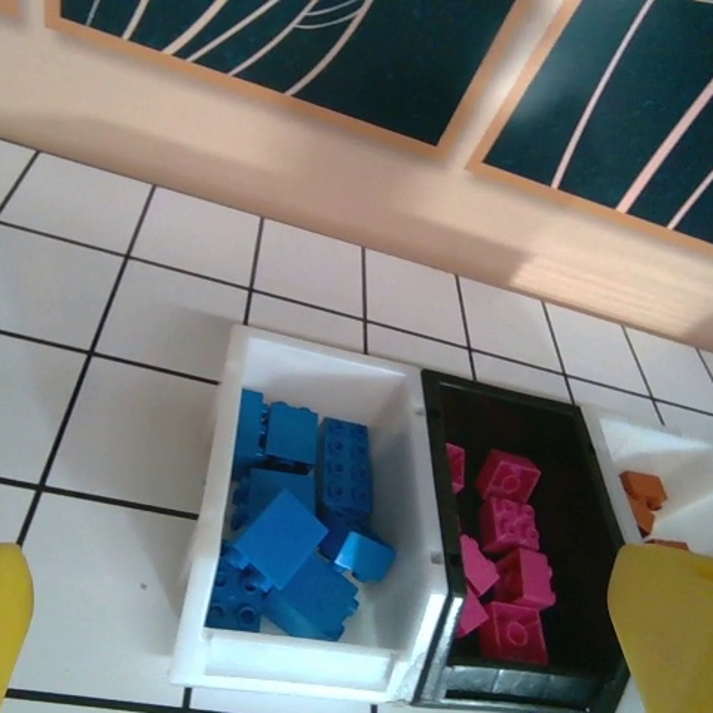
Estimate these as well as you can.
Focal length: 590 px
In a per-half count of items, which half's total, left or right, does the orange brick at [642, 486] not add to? Left
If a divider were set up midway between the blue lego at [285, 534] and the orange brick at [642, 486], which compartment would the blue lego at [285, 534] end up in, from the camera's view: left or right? Left
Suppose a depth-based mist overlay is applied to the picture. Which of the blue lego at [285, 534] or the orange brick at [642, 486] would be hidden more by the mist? The orange brick
